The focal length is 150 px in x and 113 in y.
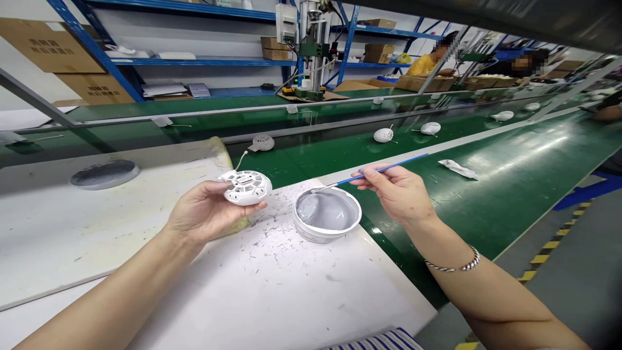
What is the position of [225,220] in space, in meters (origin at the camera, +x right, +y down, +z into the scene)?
(-0.104, 0.077, 0.197)

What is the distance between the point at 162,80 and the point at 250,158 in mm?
2503

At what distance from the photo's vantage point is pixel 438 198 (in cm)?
36.7

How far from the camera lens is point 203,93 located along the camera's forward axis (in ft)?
5.934

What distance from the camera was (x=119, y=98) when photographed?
1438 mm

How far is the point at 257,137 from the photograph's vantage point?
1.507 feet

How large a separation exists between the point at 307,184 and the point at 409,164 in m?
0.335

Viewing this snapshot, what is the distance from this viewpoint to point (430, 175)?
1.417ft

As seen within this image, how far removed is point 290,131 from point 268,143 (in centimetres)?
18.2

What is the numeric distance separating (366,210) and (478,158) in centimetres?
53.2

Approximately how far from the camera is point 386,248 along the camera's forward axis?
0.268 m

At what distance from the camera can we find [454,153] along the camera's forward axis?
1.737 ft

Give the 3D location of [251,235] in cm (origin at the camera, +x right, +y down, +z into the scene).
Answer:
(-9.8, 14.2, 26.9)

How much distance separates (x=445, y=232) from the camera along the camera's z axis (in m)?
0.183

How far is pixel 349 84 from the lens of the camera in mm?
1633

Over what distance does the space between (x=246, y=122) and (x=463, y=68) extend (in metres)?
2.203

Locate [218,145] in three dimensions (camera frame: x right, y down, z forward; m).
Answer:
(-0.253, -0.115, 0.440)
